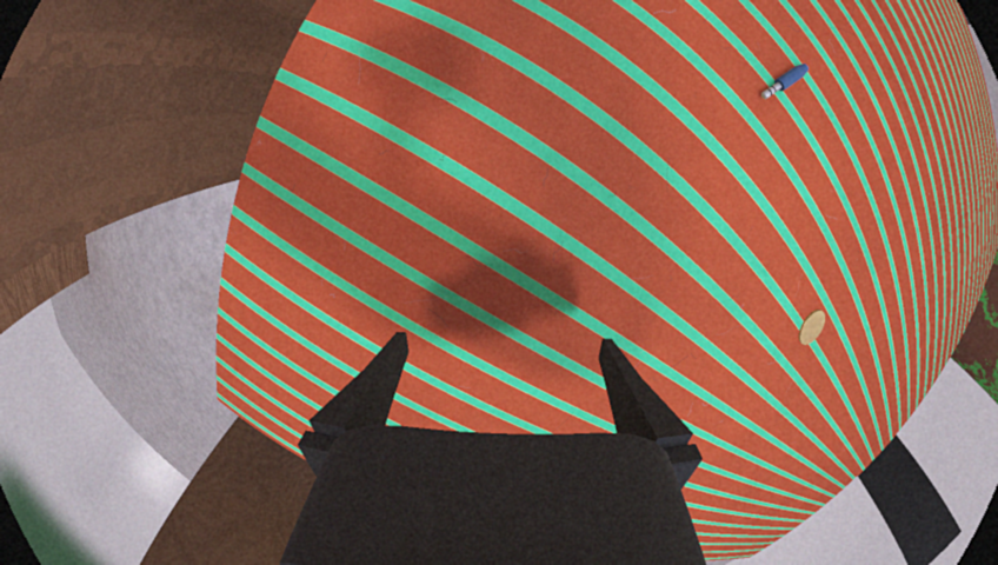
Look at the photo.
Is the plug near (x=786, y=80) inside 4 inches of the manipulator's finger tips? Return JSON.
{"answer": false}

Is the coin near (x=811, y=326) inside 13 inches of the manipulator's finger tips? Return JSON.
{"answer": true}

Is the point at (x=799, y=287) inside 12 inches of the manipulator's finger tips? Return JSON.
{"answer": true}

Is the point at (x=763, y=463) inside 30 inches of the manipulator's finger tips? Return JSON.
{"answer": true}

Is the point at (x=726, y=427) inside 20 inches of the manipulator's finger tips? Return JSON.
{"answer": true}

